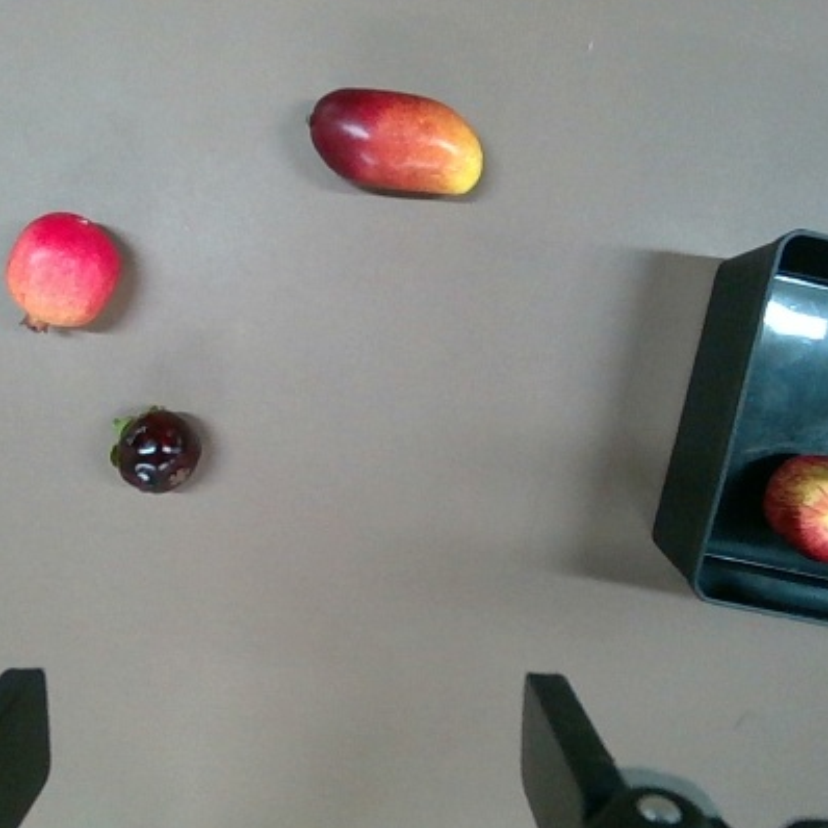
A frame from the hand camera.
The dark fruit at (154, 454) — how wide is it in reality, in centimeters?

Maybe 6.2 cm.

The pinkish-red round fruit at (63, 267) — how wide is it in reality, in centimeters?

Maybe 7.4 cm.

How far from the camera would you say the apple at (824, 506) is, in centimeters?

That's 54.2 cm.

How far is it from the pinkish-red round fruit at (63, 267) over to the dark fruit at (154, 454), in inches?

Estimated: 5.6 in.

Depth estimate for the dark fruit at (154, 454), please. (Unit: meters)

0.571 m or so.

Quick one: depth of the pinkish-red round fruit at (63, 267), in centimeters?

That's 53.7 cm.

